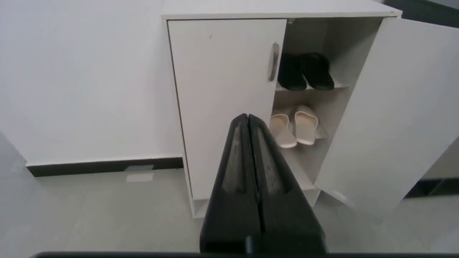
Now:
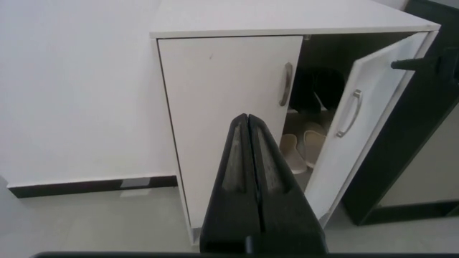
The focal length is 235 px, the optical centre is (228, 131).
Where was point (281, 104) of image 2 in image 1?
[270, 79]
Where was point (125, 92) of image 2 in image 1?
[134, 76]
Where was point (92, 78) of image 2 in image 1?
[106, 63]
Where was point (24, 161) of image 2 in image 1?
[42, 141]
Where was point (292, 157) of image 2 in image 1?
[283, 134]
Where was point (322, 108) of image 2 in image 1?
[308, 87]
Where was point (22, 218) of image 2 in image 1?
[39, 194]
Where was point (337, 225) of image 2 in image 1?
[327, 202]
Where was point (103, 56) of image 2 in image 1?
[116, 43]
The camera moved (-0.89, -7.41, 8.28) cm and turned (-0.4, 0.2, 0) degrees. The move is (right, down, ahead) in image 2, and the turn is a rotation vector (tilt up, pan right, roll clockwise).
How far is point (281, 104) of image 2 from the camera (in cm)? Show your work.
Same point in image 1: (270, 79)
Lens distortion: small
Corrected for the turn = (270, 79) rotated by (0.4, -0.2, 0) degrees = (269, 77)
Parallax in y = 77 - 104 = -27 px
Pixels from centre = 77 - 131 = -54 px
Depth = (focal length × move down - pixels from centre × move ahead) / parallax = (235 × (-7.41) - (-54) × 8.28) / (-27) = (-1741.35 - (-447.12)) / (-27) = -1294.23 / (-27) = 47.9 cm
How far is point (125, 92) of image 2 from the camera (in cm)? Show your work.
Same point in image 1: (134, 76)
Lens distortion: small
Corrected for the turn = (134, 76) rotated by (0.4, -0.2, 0) degrees = (133, 74)
Parallax in y = 74 - 92 = -18 px
Pixels from centre = 74 - 131 = -57 px
Depth = (focal length × move down - pixels from centre × move ahead) / parallax = (235 × (-7.41) - (-57) × 8.28) / (-18) = (-1741.35 - (-471.96)) / (-18) = -1269.39 / (-18) = 70.5 cm
